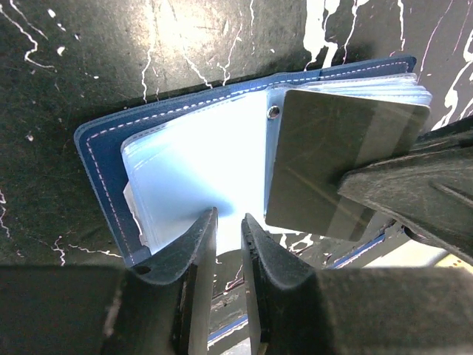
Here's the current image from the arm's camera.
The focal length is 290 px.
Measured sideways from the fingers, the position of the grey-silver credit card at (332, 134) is 4.5 cm to the right.
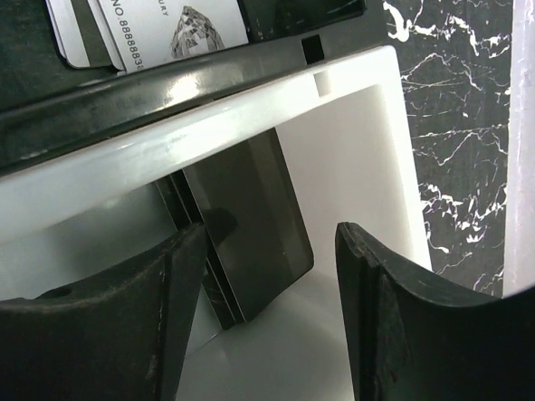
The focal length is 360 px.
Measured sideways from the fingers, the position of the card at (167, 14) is 3.7 cm to the left.
